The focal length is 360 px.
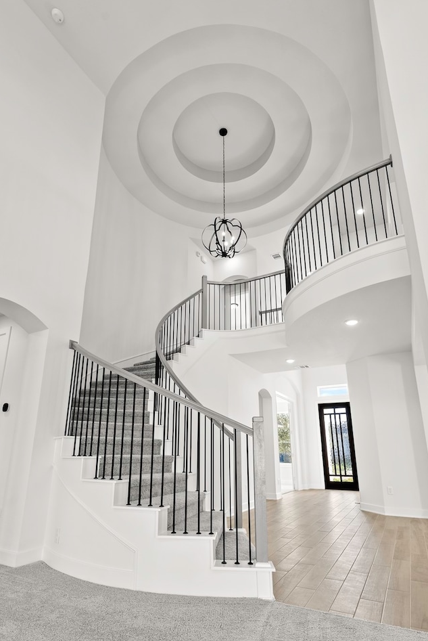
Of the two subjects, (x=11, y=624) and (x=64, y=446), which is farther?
(x=64, y=446)

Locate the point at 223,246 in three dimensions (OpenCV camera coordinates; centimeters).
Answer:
(18, -138, 669)

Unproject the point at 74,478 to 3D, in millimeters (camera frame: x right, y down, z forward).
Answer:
(-1401, 1583, 3634)

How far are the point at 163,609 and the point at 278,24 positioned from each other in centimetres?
714

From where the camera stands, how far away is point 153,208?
8996 millimetres

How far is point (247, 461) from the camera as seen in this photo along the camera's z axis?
321 centimetres

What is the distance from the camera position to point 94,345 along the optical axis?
6.65 m

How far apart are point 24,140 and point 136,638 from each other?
495 cm

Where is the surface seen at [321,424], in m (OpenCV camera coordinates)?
(3.16, 3.04, 10.63)

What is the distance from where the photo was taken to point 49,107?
4810mm

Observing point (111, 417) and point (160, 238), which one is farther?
point (160, 238)

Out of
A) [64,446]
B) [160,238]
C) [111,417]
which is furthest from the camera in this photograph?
[160,238]

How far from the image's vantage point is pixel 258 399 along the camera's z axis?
8.23m

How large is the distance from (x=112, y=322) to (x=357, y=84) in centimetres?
603

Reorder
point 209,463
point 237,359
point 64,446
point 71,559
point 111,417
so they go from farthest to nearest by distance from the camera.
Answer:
point 237,359 > point 209,463 > point 111,417 > point 64,446 > point 71,559

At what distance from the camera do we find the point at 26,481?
372 centimetres

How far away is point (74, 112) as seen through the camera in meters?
5.27

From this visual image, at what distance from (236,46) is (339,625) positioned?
737 cm

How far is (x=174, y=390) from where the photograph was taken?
5.90m

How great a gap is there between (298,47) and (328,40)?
55cm

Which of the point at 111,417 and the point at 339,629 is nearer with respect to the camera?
the point at 339,629

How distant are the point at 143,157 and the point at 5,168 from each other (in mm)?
4456

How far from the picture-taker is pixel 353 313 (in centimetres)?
501
